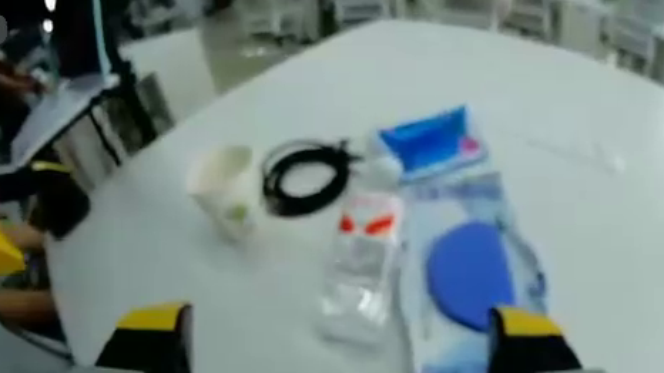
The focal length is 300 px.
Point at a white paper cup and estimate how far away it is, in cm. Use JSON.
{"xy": [224, 185], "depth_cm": 24.7}
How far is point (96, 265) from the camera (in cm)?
29.3
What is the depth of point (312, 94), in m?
0.55
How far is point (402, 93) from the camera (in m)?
0.50
